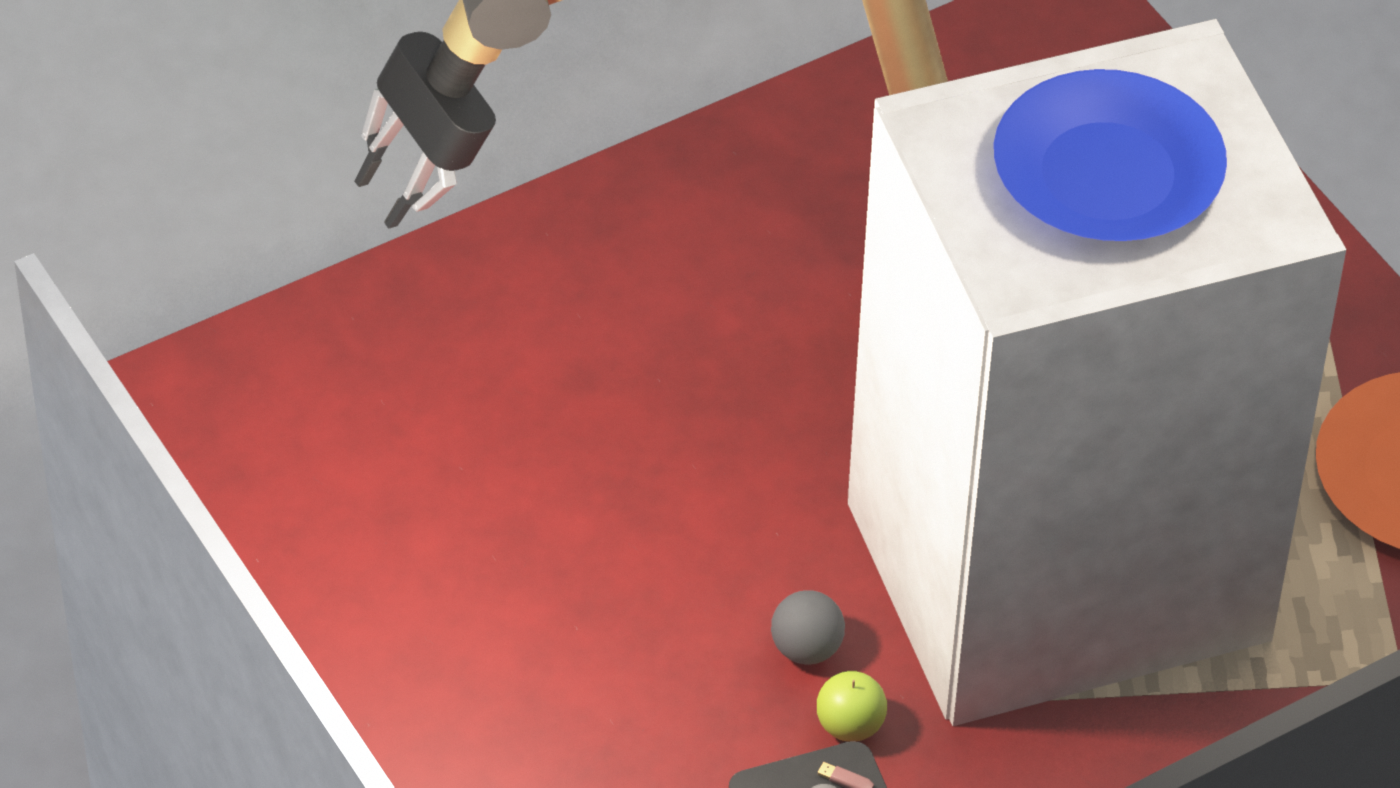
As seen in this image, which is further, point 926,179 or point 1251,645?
point 1251,645

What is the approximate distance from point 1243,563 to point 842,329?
53.0 cm

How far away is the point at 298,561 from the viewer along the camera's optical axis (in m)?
4.25

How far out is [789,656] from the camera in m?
4.16

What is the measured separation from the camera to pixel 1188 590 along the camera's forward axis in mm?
4105

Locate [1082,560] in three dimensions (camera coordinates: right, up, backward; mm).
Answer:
(332, -144, -4014)

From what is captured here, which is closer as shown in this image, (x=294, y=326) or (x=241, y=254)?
(x=294, y=326)

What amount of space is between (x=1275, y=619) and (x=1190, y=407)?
36.6 centimetres

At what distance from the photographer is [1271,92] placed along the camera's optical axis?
5.86 m

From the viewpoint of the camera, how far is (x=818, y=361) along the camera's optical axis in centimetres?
441.7

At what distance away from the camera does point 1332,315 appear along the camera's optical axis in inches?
152.07

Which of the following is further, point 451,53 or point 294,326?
point 294,326

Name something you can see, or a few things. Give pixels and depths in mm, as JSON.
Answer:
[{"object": "plate", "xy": [1110, 155], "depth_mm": 3857}]

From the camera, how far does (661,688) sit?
4.17 metres

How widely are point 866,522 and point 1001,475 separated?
1.286ft

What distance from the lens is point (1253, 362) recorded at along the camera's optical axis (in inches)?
152.60

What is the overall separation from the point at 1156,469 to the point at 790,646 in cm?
40.2

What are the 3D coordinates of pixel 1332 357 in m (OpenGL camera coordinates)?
(0.605, 0.035, -4.430)
